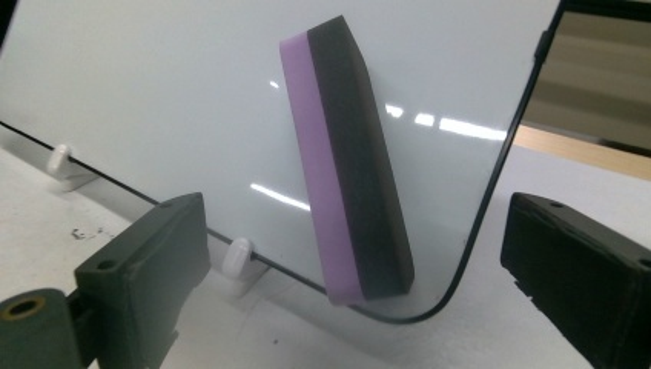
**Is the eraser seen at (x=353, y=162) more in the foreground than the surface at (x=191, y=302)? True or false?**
True.

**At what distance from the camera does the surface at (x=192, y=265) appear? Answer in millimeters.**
Somewhere near 86 millimeters.

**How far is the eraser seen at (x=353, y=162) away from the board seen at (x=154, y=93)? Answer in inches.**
Roughly 6.4 inches in a straight line.

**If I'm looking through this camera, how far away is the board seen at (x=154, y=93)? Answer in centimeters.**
Looks like 21.7 centimeters.

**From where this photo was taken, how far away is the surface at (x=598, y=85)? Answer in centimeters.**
About 122.5 centimeters from the camera.

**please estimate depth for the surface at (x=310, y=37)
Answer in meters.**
Depth: 0.132 meters.

